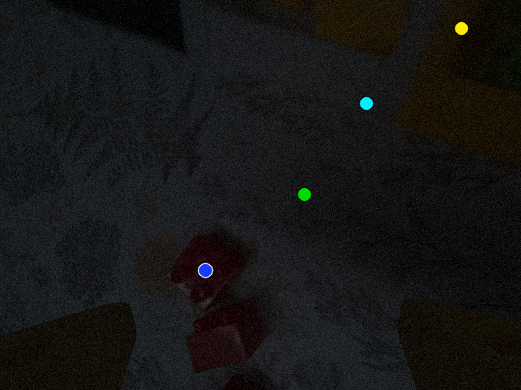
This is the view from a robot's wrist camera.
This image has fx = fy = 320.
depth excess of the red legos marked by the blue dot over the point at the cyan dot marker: 1.0 inches
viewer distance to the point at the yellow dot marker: 4.4 inches
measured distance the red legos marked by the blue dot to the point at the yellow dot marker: 6.2 inches
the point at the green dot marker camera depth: 7.4 inches
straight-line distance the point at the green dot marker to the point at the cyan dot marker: 2.5 inches
